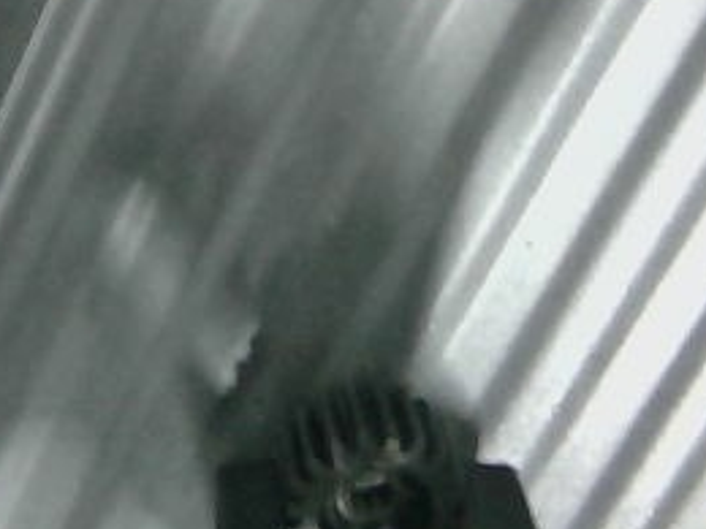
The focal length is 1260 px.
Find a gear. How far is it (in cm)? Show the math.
Pixel: (367, 462)
Opposite edges: (286, 482), (460, 482)
Apparent size = 460 − 286 = 174 px
Physical size ≈ 2.0 cm
Distance from the camera = focal length × physical size ÷ apparent size = 1260 × 2.0 ÷ 174 = 14.5 cm
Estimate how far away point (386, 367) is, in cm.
15.1
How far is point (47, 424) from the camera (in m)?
0.149
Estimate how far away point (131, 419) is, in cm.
15.0
